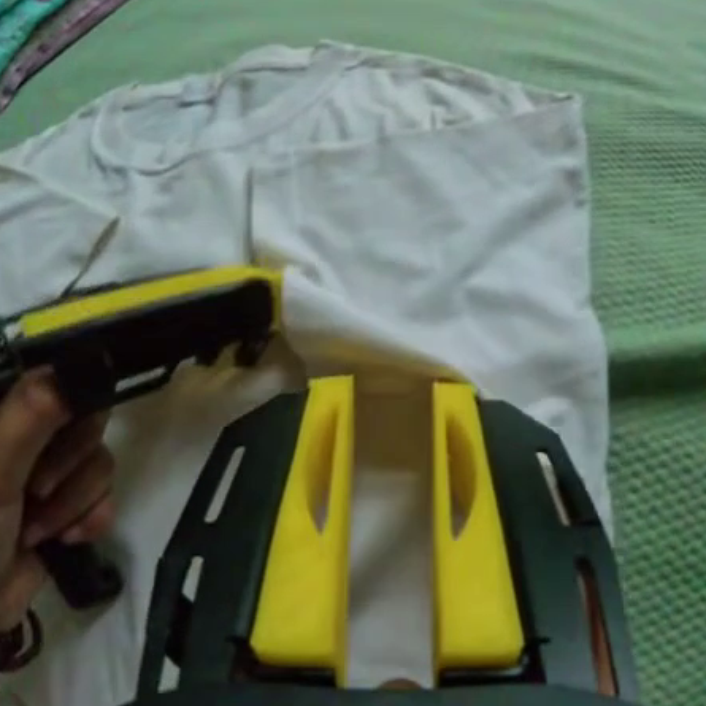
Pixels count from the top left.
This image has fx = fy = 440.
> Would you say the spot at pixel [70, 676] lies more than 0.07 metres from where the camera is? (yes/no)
yes
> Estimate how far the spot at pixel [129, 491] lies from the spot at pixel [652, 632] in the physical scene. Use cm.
~24.7 centimetres
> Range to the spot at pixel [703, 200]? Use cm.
Depth: 22.6 centimetres.
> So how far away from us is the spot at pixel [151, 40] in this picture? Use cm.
About 41.2 centimetres.
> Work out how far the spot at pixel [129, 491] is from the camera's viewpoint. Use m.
Its depth is about 0.194 metres.
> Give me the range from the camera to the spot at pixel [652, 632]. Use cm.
I'd say 13.7 centimetres.
